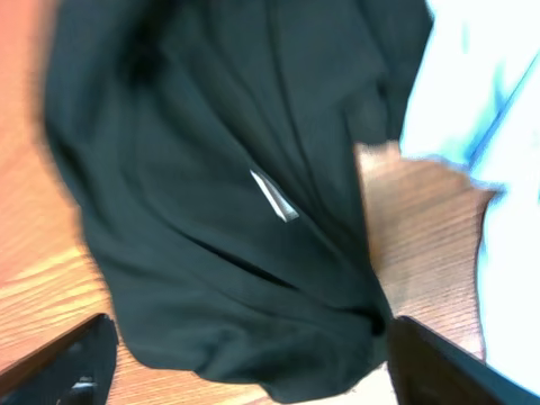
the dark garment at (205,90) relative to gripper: 28 mm left, 41 mm up and 152 mm forward
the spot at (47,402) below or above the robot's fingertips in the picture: below
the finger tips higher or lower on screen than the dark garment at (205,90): lower
